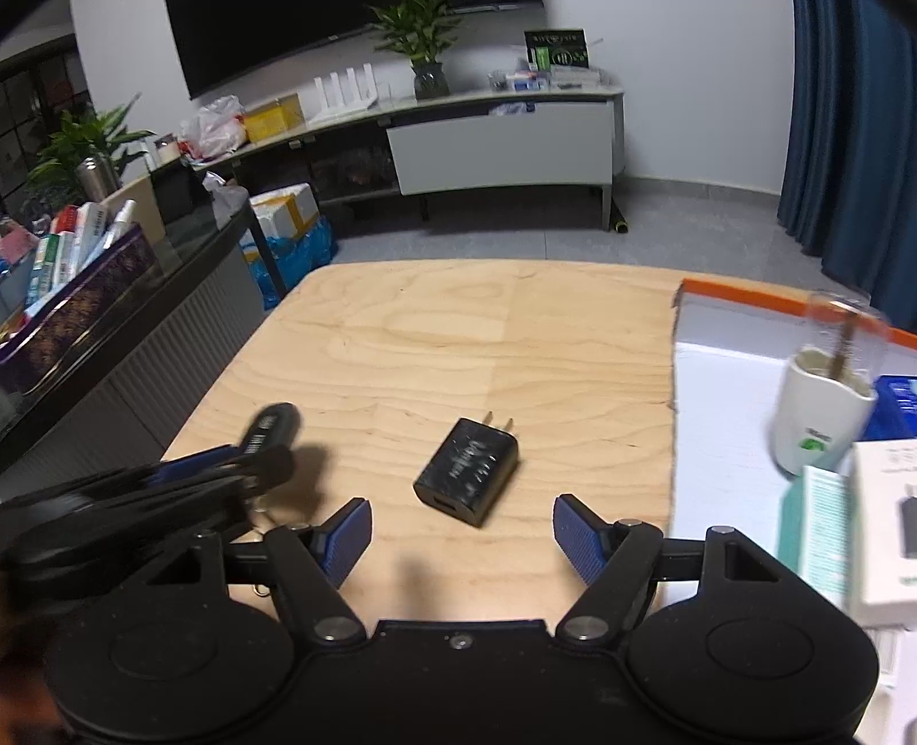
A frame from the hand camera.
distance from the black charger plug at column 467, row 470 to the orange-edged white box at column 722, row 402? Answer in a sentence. A straight line from the black charger plug at column 467, row 470 to the orange-edged white box at column 722, row 402 would be 15.5 centimeters long.
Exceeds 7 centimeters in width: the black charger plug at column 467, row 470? No.
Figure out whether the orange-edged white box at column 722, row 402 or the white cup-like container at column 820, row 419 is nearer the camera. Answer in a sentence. Of the white cup-like container at column 820, row 419 and the orange-edged white box at column 722, row 402, nearest the camera position is the white cup-like container.
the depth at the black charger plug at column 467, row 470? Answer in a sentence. In this image, the depth of the black charger plug at column 467, row 470 is roughly 19.4 centimeters.
